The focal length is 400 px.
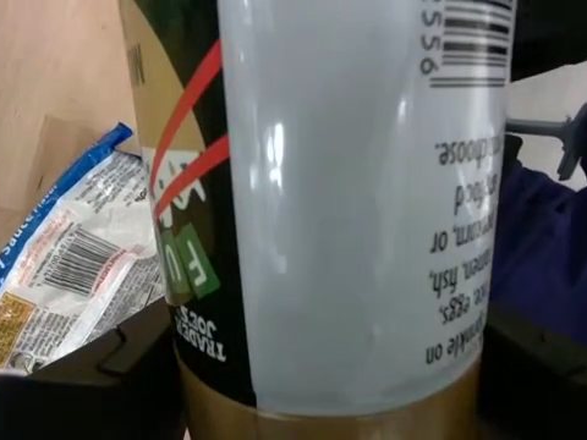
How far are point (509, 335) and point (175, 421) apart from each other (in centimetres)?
6.5

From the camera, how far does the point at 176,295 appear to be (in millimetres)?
64

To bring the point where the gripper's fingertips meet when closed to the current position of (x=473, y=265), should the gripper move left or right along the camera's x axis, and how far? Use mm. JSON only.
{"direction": "right", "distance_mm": 20}

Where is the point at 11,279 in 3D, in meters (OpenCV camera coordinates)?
(-0.124, 0.026, 0.168)

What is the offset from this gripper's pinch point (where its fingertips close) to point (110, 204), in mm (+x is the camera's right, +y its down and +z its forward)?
(-94, -27, 76)

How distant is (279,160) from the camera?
49 mm

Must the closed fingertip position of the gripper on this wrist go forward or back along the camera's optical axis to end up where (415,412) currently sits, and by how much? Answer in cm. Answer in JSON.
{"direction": "back", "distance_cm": 5.1}

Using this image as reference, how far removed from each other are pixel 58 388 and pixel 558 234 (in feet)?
2.700

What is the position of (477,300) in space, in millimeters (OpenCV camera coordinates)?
(29, 13, 63)

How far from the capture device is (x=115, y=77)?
206 mm

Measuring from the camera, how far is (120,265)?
190 mm

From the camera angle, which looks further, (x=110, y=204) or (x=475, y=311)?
(x=110, y=204)

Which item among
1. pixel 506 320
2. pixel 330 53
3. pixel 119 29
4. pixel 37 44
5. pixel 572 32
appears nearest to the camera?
pixel 330 53

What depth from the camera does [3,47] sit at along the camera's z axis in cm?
17.5

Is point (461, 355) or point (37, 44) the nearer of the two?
point (461, 355)

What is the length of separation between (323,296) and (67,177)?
0.552 ft

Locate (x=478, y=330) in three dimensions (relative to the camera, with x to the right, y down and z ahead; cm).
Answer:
(3.0, 1.8, 6.6)

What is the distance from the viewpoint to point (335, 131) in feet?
0.158

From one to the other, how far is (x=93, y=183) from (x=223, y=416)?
0.506ft

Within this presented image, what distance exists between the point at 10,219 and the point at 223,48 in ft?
0.629

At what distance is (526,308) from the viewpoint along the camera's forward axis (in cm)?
66.4

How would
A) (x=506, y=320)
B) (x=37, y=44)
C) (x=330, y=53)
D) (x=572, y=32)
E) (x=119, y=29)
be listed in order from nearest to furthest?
(x=330, y=53) < (x=506, y=320) < (x=572, y=32) < (x=37, y=44) < (x=119, y=29)

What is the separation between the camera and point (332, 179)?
49 mm

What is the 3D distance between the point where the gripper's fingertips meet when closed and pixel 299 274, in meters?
0.059

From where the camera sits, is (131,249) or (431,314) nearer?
(431,314)

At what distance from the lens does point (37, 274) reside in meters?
0.172

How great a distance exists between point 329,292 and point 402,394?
20mm
